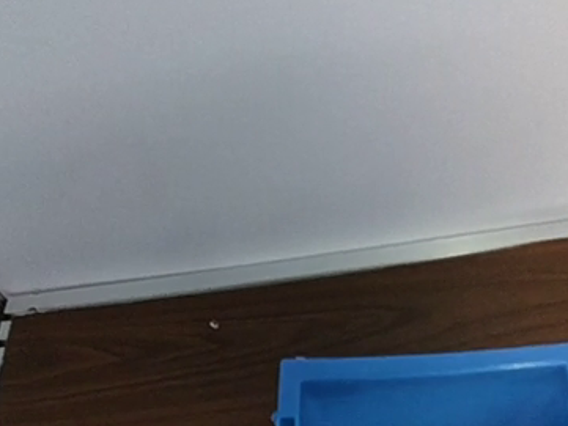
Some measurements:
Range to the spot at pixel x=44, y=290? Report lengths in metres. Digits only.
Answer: 0.49
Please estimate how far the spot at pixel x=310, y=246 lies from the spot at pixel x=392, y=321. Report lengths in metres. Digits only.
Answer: 0.10
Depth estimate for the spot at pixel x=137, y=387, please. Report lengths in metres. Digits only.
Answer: 0.38
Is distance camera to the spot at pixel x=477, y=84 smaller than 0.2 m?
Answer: nope
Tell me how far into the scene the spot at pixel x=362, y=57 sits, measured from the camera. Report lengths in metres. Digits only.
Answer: 0.33
